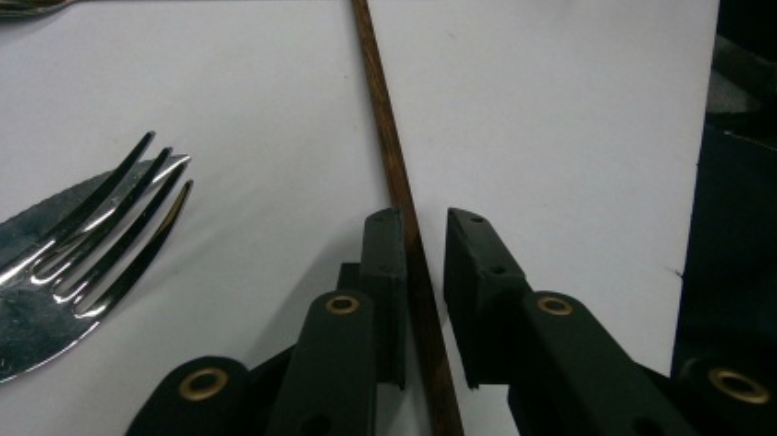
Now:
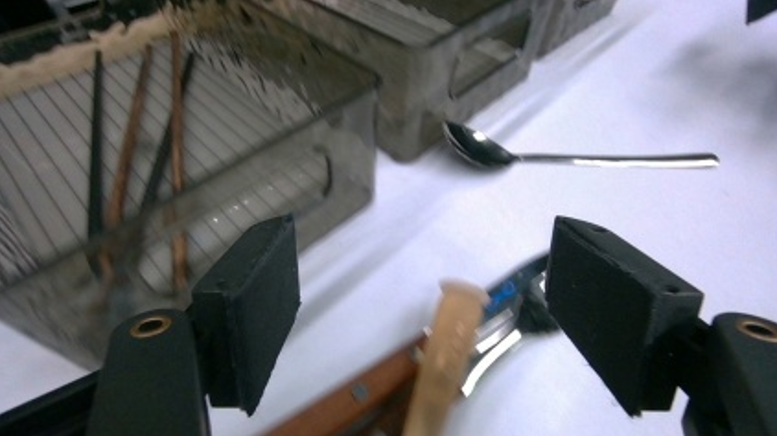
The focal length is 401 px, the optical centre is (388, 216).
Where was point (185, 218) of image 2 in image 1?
out of view
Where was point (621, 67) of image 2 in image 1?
out of view
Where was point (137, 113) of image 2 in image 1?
out of view
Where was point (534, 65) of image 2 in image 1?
out of view
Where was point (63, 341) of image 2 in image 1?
out of view
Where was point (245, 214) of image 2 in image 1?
out of view
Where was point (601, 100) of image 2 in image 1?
out of view
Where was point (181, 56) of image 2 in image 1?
out of view
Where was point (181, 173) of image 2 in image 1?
out of view
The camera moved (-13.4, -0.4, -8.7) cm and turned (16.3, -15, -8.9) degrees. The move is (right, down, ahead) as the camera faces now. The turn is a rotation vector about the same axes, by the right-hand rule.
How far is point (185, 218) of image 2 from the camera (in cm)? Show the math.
In image 1: out of view, so can't triangulate
Depth by eye: about 13.3 cm
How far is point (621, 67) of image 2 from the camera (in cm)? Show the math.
In image 1: out of view, so can't triangulate
Depth by eye: about 33.2 cm
